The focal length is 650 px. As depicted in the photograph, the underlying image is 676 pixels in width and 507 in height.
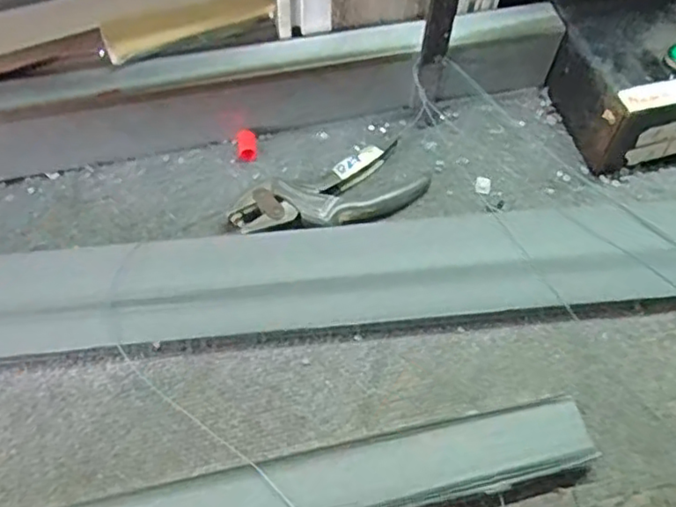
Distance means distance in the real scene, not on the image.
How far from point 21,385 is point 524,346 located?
15.38 inches

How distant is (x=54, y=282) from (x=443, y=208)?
0.335 m

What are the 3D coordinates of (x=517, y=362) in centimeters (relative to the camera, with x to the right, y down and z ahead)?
(14.1, 8.6, 51.5)

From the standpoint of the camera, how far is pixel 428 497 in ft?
1.431

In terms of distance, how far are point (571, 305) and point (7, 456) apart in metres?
0.441

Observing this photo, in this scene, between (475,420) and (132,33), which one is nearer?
(475,420)

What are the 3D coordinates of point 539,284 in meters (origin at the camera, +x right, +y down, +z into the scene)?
(0.163, 0.025, 0.532)

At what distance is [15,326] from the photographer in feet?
1.687

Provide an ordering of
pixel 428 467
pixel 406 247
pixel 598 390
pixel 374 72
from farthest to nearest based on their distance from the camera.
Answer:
pixel 374 72
pixel 406 247
pixel 598 390
pixel 428 467

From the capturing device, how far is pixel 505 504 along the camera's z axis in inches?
18.20

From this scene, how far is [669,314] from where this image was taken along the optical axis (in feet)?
1.798

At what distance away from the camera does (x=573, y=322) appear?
53.5 cm

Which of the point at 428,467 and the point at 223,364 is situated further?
the point at 223,364

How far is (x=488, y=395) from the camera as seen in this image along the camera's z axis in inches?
19.76

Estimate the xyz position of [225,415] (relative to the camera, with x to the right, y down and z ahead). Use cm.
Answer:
(-8.4, 12.1, 48.8)

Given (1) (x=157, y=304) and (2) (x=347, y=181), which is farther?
(2) (x=347, y=181)

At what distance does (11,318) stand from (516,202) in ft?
1.429

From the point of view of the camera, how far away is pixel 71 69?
0.570 meters

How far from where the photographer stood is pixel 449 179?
608 millimetres

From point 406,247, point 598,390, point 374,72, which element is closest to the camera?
point 598,390

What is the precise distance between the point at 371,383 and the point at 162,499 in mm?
170

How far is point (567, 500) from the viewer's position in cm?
46.5

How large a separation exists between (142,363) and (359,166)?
25.2 cm
